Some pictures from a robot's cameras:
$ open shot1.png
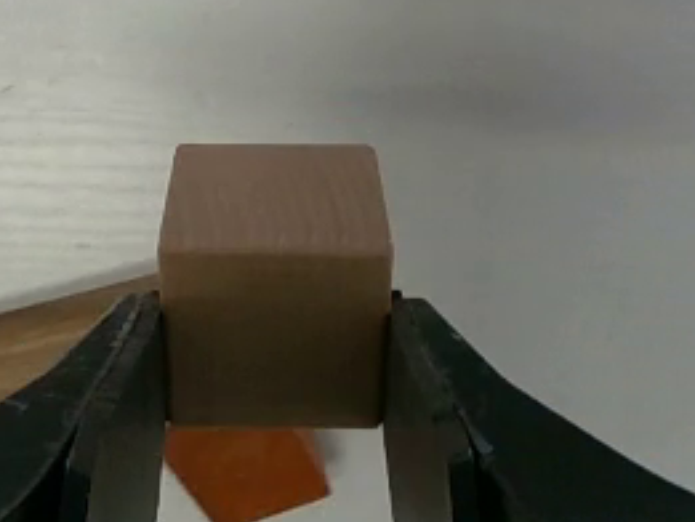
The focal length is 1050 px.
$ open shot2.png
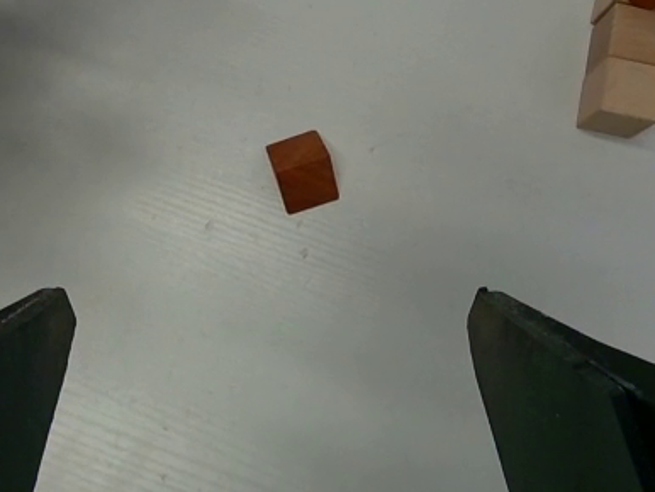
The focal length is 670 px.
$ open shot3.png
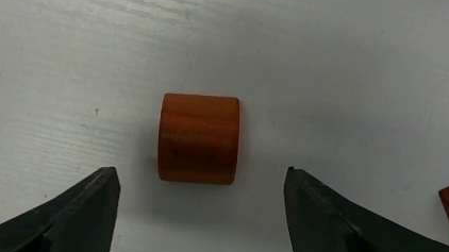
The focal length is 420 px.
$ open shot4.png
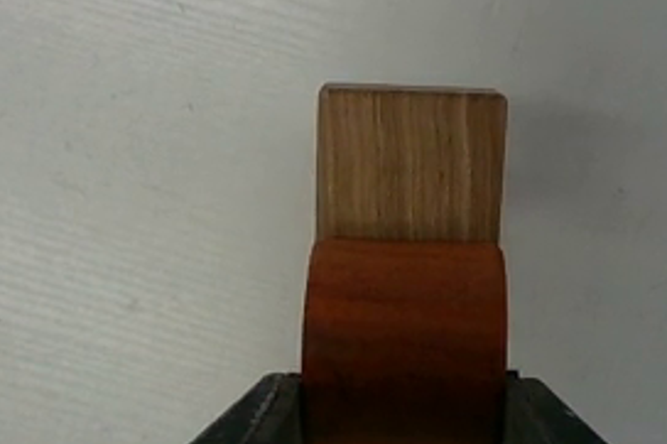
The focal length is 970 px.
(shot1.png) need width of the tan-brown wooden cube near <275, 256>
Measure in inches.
1 in
